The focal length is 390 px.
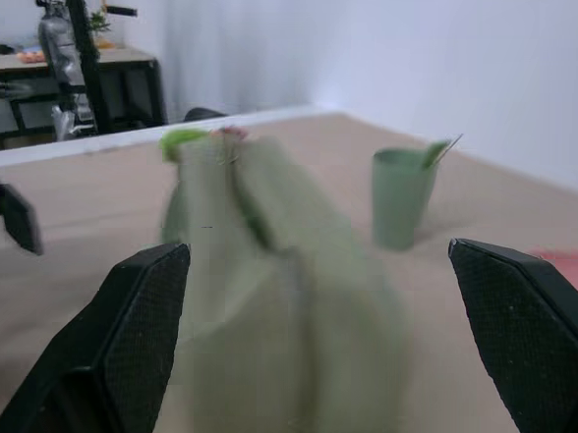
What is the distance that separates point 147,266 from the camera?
77 millimetres

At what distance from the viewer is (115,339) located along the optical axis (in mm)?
62

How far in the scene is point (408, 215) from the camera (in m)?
0.418

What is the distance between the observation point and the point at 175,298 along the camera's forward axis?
0.300ft

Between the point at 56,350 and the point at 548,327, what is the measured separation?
8.2 cm

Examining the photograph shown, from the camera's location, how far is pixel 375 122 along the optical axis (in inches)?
34.15

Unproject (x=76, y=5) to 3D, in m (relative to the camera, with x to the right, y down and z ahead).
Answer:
(-0.616, -0.612, 1.093)

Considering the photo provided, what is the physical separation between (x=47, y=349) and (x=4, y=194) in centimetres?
24.5

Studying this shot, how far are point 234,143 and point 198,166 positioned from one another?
0.077 feet

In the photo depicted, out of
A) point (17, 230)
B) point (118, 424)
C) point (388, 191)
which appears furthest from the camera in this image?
point (388, 191)

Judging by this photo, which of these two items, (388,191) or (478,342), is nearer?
(478,342)

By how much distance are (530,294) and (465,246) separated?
26 mm

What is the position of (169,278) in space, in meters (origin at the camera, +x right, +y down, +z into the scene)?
(-0.027, 0.014, 0.087)

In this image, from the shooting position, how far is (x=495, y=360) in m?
0.084

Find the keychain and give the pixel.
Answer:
[184,141]

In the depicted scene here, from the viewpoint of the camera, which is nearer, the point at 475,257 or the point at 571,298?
the point at 571,298

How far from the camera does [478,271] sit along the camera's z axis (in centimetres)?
9.1

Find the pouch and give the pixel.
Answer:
(268, 271)

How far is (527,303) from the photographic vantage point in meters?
0.073
